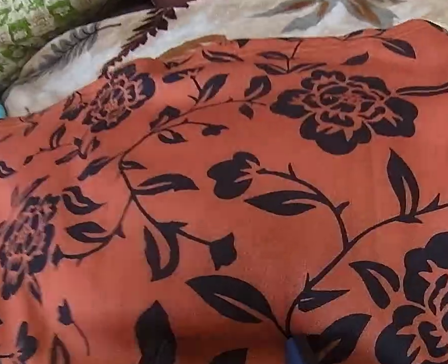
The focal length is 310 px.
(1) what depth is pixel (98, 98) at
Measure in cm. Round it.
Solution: Around 25 cm.
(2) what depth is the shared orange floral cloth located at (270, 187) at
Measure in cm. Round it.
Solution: Around 13 cm.
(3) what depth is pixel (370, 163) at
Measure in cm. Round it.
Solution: Around 13 cm.
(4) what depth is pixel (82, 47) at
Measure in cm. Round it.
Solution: Around 39 cm.
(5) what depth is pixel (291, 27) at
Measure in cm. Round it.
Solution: Around 27 cm.
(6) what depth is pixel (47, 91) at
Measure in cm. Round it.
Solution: Around 36 cm.
